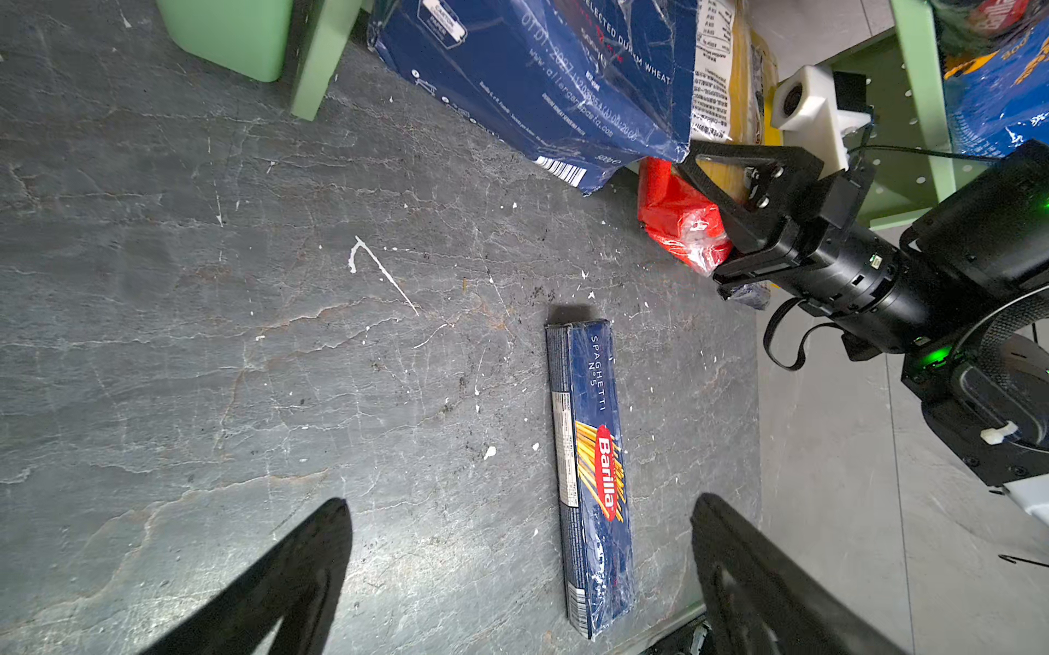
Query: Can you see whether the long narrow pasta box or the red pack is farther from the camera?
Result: the long narrow pasta box
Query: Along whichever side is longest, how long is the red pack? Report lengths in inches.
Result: about 3.2 inches
